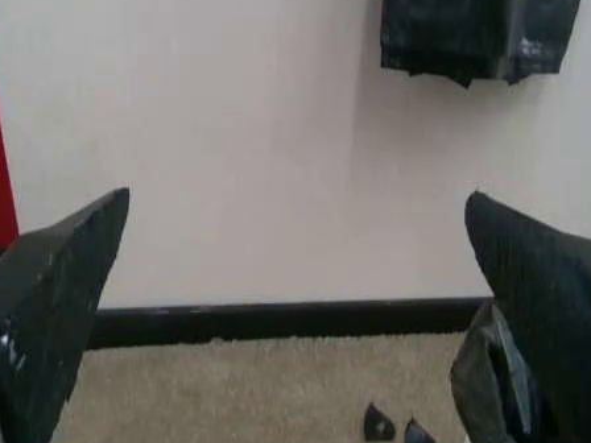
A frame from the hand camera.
What's the spatial distance between the point at column 246, row 289 and the point at column 388, row 286 (mm)? No need to be exact. Digits only.
230
From where the camera stands, is the point at column 246, row 289 or the point at column 81, row 124 closer?
point at column 81, row 124
How far is the point at column 343, row 263 from me, looking through this camera (mm)? No need to be exact. Digits only.
667
Using depth, how far is the point at column 343, row 263 from the point at column 508, row 170 (mm)? No need to be exact. Digits only.
263
how far away is the point at column 449, row 170 from the point at column 136, row 272
In mm, please. No need to be exact. Digits only.
466
Does the camera see the point at column 136, row 272 from a shorter distance than the point at column 388, row 286?
Yep
i need the depth for the point at column 449, row 170
In mm, please. No need to be exact. Digits only.
635
Let me know the depth of the point at column 508, row 170. In mm, please. No need to be exact. Digits only.
654
